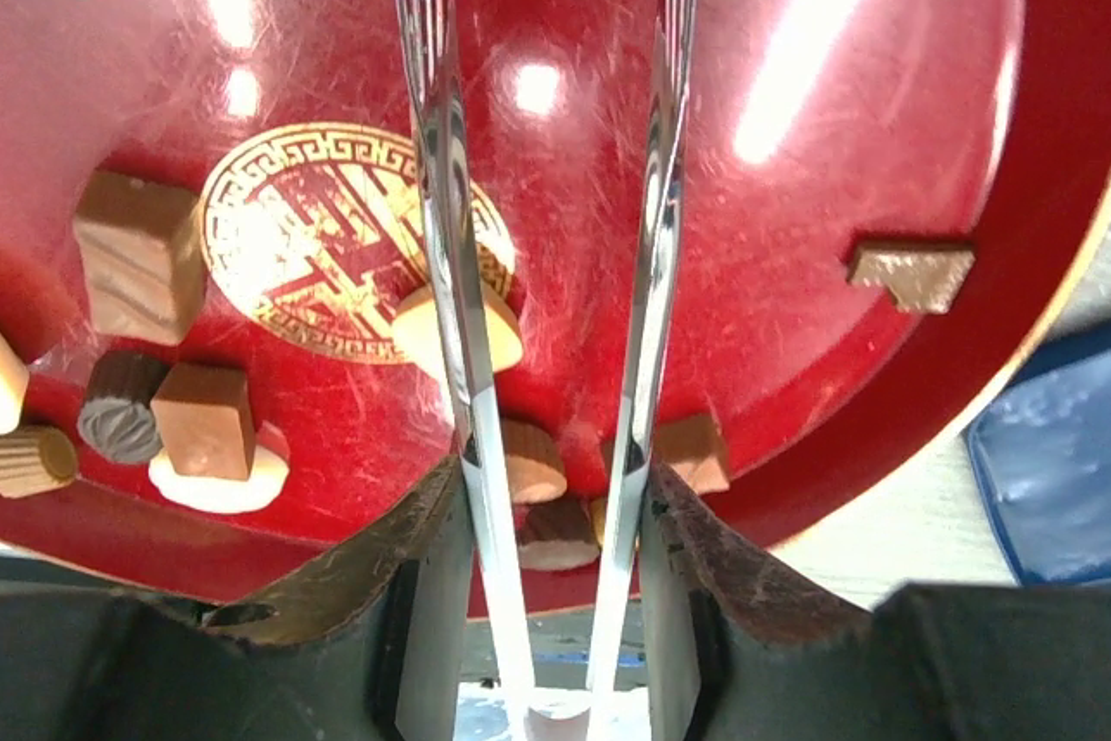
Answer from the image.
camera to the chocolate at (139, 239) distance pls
14.9 cm

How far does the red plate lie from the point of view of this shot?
14.6 cm

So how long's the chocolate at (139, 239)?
3.6 cm

